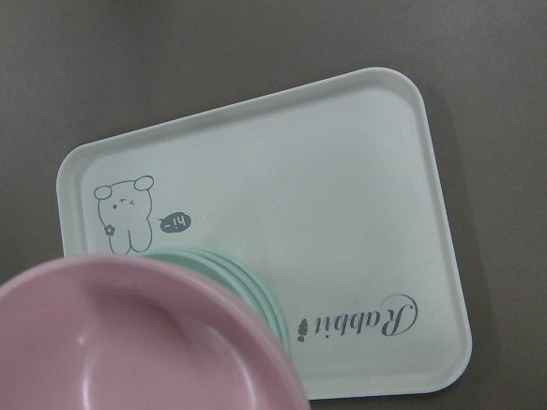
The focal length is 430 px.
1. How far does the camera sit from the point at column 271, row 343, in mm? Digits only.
219
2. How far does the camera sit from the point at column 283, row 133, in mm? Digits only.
325
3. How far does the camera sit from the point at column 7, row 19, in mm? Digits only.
416
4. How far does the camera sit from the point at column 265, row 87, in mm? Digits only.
333
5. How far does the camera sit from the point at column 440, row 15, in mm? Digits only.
297
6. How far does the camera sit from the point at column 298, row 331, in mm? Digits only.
313
